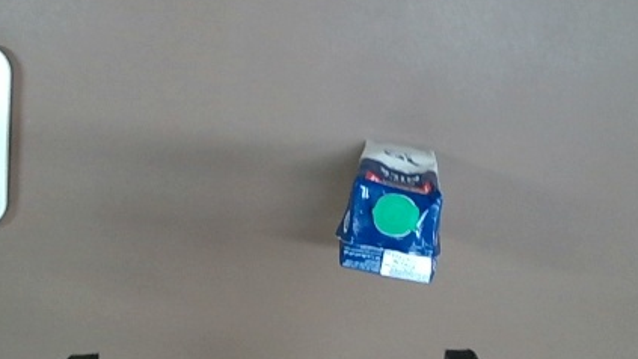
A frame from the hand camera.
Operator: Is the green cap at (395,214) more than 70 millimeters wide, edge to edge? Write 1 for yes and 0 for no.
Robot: 0
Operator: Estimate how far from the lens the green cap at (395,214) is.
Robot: About 450 millimeters from the camera.
